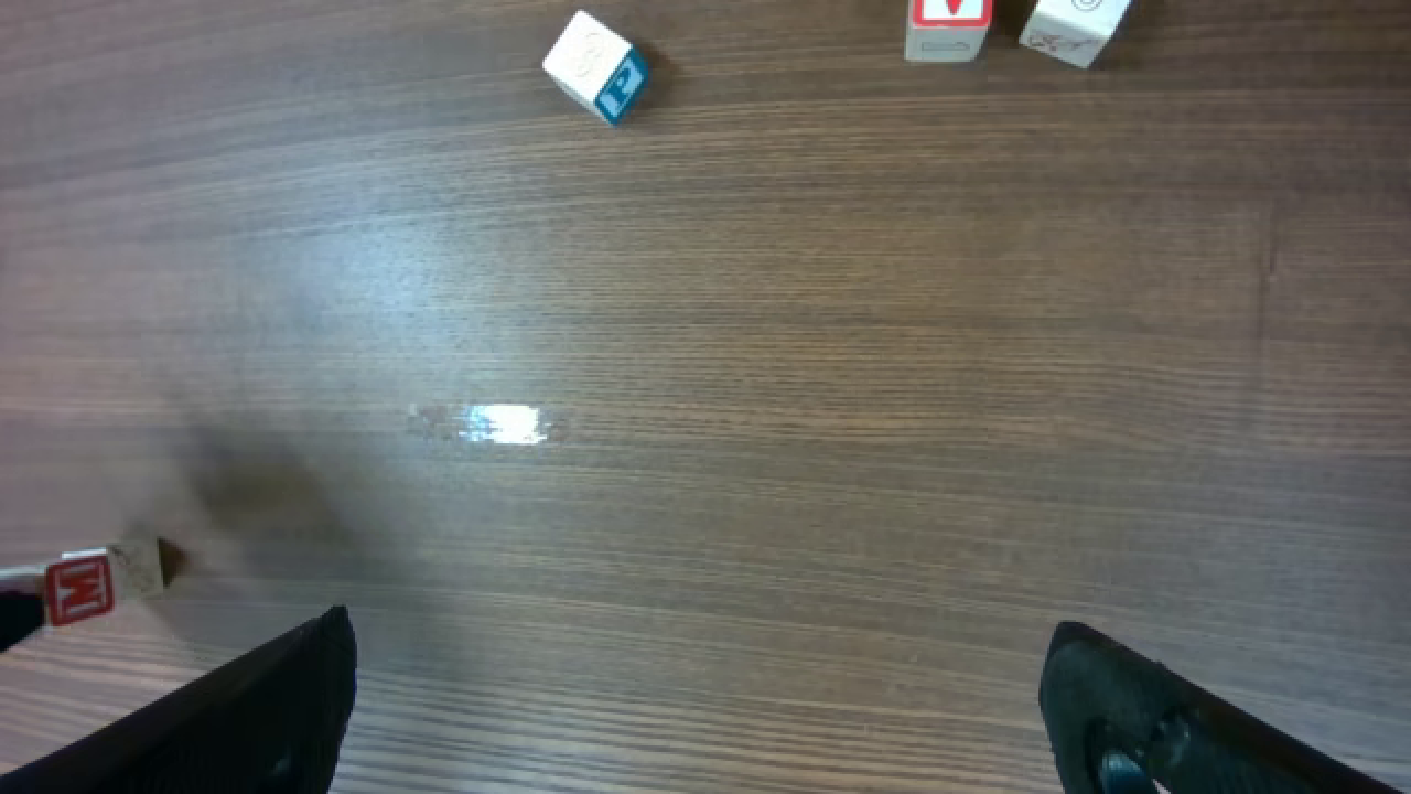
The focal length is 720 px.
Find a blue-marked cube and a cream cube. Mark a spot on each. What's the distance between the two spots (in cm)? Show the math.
Blue-marked cube: pixel (596, 65), depth ~ 31.1 cm
Cream cube: pixel (938, 31), depth ~ 28.8 cm
Difference across the image ~ 14.2 cm
Depth difference = 31.1 - 28.8 = 2.3 cm
Straight-line distance = sqrt(difference across the image**2 + depth difference**2) = sqrt(14.2**2 + 2.3**2) = 14.4 cm
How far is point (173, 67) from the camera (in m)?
0.39
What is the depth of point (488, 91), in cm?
35.3
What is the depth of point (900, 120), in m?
0.31
